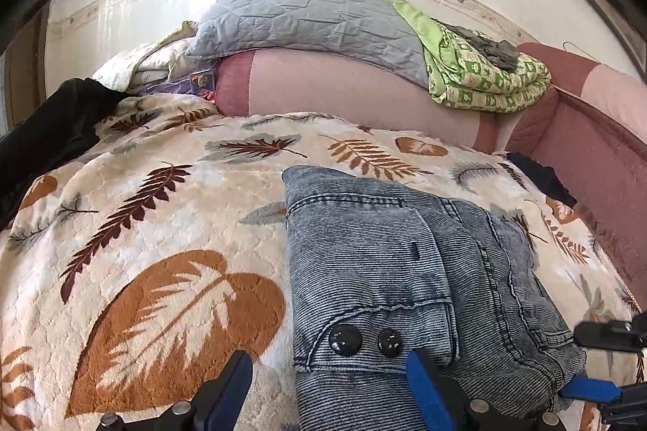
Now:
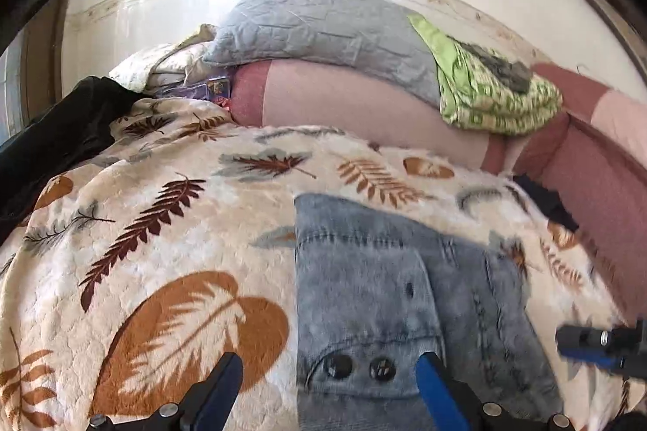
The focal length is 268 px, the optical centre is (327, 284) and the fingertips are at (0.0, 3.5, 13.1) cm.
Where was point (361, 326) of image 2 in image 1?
[365, 292]
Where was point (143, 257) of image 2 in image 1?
[125, 243]
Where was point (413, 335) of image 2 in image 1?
[421, 301]
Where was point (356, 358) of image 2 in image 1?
[362, 330]
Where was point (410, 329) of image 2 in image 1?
[417, 295]
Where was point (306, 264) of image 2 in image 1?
[297, 230]
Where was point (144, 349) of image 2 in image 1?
[124, 337]
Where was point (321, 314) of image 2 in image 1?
[319, 281]
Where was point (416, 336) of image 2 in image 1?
[424, 303]
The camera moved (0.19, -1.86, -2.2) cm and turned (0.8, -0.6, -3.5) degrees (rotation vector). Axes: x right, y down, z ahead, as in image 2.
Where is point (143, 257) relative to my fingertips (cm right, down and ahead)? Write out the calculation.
In image 1: (125, 243)
Lens distortion: too large to triangulate
Depth ≈ 20.7 cm
Right of the camera ≈ -17.3 cm
Down from the camera ≈ -2.6 cm
From the fingertips = (right, down, depth) - fingertips = (-17.3, -2.6, 20.7) - (0.0, 3.5, 13.1) = (-17.3, -6.1, 7.6) cm
Between the fingers? no
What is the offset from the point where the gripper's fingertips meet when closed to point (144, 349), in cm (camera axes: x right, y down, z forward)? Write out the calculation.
In image 1: (124, 337)
Lens distortion: too large to triangulate
Depth ≈ 15.2 cm
Right of the camera ≈ -12.8 cm
Down from the camera ≈ 4.5 cm
From the fingertips = (right, down, depth) - fingertips = (-12.8, 4.5, 15.2) - (0.0, 3.5, 13.1) = (-12.8, 1.0, 2.1) cm
Between the fingers? no
